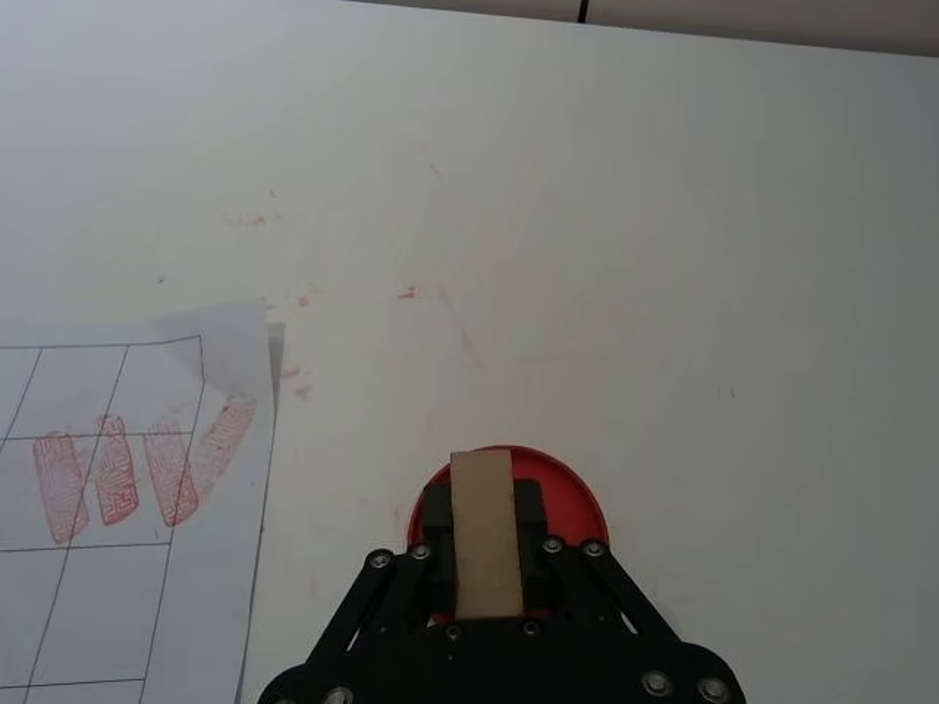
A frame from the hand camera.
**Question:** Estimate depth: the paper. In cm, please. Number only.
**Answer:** 19.6

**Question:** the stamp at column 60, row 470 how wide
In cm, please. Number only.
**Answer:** 1.5

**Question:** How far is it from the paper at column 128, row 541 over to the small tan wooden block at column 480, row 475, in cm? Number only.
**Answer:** 12.9

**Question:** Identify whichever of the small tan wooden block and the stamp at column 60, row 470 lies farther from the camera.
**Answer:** stamp

